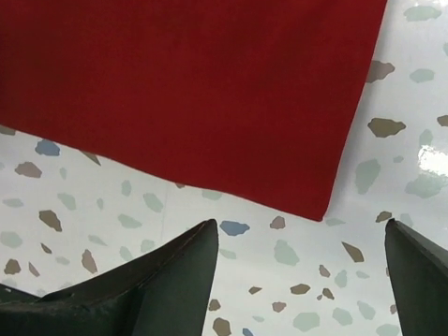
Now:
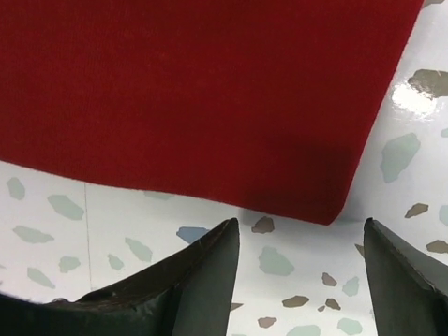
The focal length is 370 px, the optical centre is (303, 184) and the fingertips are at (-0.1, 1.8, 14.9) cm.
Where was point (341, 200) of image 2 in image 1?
[326, 202]
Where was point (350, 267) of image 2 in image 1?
[339, 261]
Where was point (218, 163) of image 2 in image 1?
[250, 172]
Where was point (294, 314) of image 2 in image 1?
[299, 300]
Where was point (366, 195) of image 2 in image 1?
[347, 202]
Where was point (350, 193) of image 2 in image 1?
[332, 197]
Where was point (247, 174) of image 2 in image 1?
[267, 181]
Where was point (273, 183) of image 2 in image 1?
[283, 188]
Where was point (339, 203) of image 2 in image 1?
[325, 205]
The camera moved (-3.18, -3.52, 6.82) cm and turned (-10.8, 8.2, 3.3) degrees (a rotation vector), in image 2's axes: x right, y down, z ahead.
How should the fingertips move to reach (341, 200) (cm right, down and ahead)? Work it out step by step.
In image 1: (326, 202)
Lens distortion: small
Without the rotation = (326, 202) rotated by (10.8, -8.2, -3.3) degrees = (272, 132)
Parallax in x = 272 - 341 = -69 px
Pixels from centre = 272 - 303 = -31 px
Depth = (focal length * move right - pixels from centre * move ahead) / parallax = (370 * (-3.18) - (-31) * 6.82) / (-69) = (-1176.6 - (-211.42)) / (-69) = -965.18 / (-69) = 14.0 cm
Right of the camera = (x - centre x) * depth / focal length = (341 - 303) * 14.0 / 370 = 1.4 cm
Down from the camera = (y - centre y) * depth / focal length = (200 - 184) * 14.0 / 370 = 0.6 cm
From the fingertips = (right, down, depth) - fingertips = (1.4, 0.6, 14.0) - (-0.1, 1.8, 14.9) = (1.5, -1.2, -0.9) cm
Would the fingertips close on that exact spot? maybe
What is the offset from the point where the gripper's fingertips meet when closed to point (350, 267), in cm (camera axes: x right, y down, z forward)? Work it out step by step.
In image 1: (339, 261)
Lens distortion: small
Without the rotation = (339, 261) rotated by (10.8, -8.2, -3.3) degrees = (288, 189)
Parallax in y = 189 - 267 = -78 px
Pixels from centre = 189 - 184 = 5 px
Depth = (focal length * move down - pixels from centre * move ahead) / parallax = (370 * (-3.52) - 5 * 6.82) / (-78) = (-1302.4 - 34.1) / (-78) = -1336.5 / (-78) = 17.1 cm
Right of the camera = (x - centre x) * depth / focal length = (350 - 303) * 17.1 / 370 = 2.2 cm
Down from the camera = (y - centre y) * depth / focal length = (267 - 184) * 17.1 / 370 = 3.8 cm
From the fingertips = (right, down, depth) - fingertips = (2.2, 3.8, 17.1) - (-0.1, 1.8, 14.9) = (2.3, 2.0, 2.2) cm
Would the fingertips close on that exact spot? no
